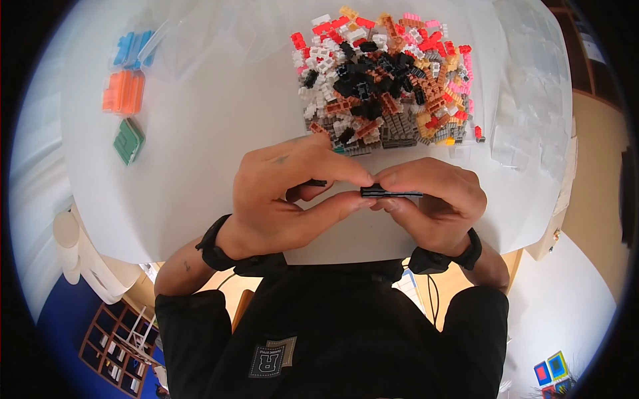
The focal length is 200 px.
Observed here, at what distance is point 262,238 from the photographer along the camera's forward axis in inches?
5.38

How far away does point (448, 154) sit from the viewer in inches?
7.81

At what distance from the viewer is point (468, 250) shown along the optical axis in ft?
0.59

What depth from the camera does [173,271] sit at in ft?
0.64

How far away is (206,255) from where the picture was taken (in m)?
0.17

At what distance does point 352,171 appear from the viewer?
4.41 inches

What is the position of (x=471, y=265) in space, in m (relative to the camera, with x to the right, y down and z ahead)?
(0.172, 0.078, 0.180)

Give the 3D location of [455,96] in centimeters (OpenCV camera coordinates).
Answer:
(12.7, -9.7, 14.7)

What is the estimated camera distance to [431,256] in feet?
0.69

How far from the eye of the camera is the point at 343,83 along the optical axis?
0.13 m

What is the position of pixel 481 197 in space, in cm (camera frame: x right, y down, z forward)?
(11.5, 0.0, 11.5)

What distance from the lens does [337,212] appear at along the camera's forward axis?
0.13m

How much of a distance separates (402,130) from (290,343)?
0.887 ft
